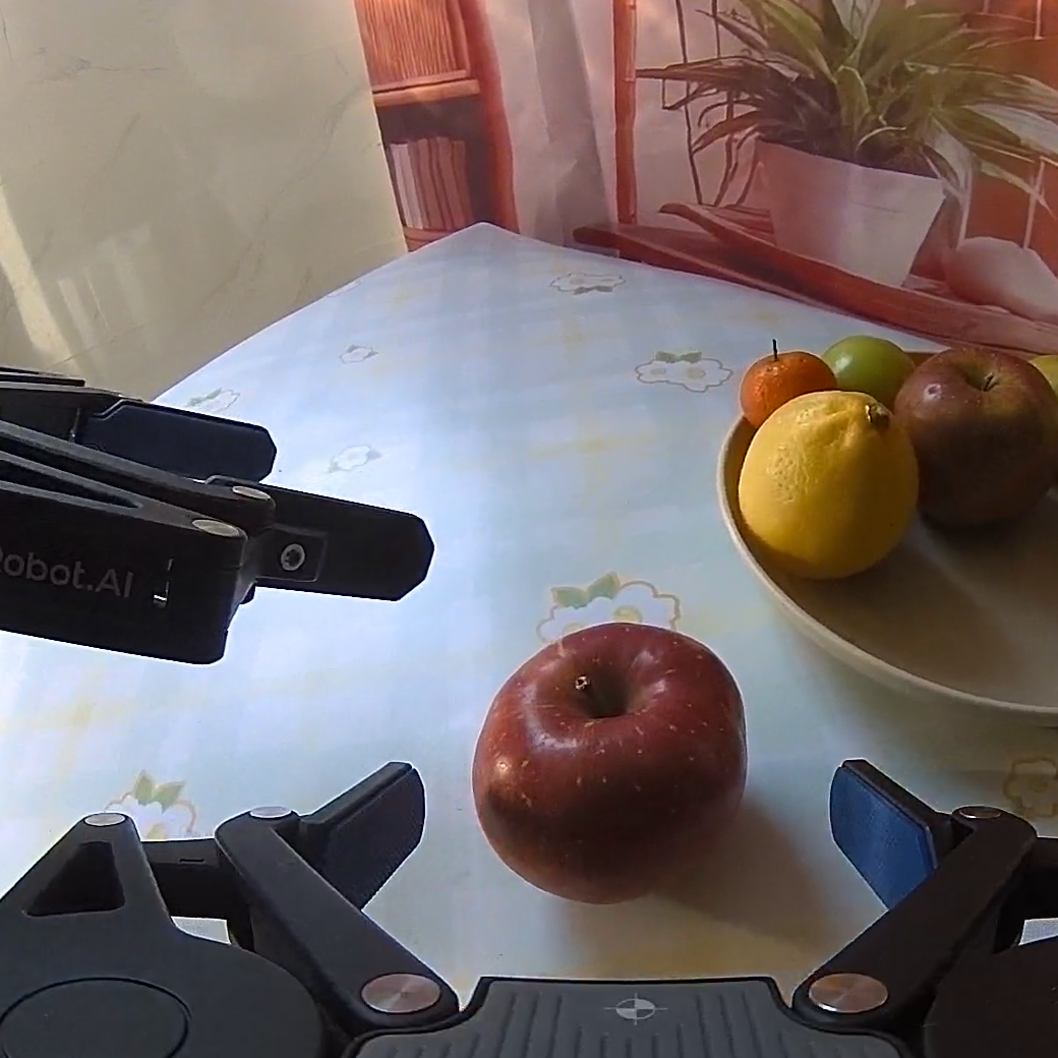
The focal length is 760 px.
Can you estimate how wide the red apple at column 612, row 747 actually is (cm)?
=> 5.8 cm
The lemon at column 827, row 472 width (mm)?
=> 55 mm
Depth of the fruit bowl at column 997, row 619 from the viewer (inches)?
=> 9.0 in
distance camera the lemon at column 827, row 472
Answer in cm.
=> 20.6 cm
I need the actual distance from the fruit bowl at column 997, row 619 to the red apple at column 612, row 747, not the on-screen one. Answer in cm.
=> 14.9 cm
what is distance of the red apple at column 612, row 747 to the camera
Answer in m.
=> 0.148 m
